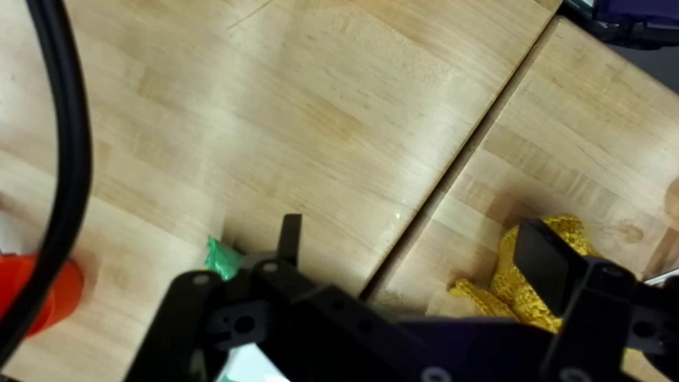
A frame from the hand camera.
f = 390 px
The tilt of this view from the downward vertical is 17°.
